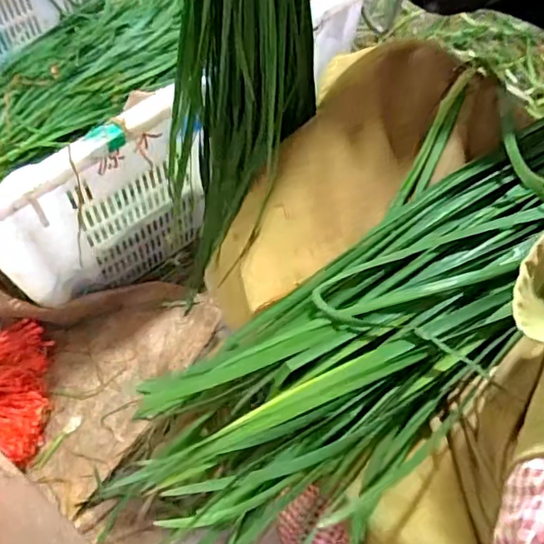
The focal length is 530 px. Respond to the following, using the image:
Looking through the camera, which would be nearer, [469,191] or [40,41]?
[469,191]

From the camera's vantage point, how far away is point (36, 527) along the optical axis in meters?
0.401

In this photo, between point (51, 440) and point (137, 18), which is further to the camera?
point (137, 18)

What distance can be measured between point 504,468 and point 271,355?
15.7cm

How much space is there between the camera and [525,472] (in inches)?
9.59

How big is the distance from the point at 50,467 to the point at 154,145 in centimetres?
47.2

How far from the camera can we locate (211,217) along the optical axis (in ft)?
1.647

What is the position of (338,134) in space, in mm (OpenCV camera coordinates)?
(48, -100, 423)

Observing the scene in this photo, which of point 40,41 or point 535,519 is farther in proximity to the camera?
point 40,41

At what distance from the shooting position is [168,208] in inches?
30.58

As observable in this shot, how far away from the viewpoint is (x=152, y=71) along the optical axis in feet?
2.775

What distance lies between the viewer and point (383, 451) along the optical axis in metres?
0.346

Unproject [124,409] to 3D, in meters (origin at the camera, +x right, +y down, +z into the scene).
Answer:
(-0.225, 0.210, 0.773)

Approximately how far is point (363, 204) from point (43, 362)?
57.0cm

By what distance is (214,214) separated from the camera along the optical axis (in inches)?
19.64

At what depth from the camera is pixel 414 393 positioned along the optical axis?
0.349 m

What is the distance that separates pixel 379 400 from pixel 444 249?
0.380 feet

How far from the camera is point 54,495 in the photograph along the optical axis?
69.6 centimetres

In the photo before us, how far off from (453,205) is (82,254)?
500 mm

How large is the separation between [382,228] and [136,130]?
1.057ft

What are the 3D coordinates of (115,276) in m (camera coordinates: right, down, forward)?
(-0.246, 0.012, 0.819)

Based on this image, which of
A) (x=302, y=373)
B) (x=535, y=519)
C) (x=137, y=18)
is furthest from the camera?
(x=137, y=18)

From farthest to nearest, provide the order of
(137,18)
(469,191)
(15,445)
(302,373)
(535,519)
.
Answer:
(137,18) → (15,445) → (469,191) → (302,373) → (535,519)
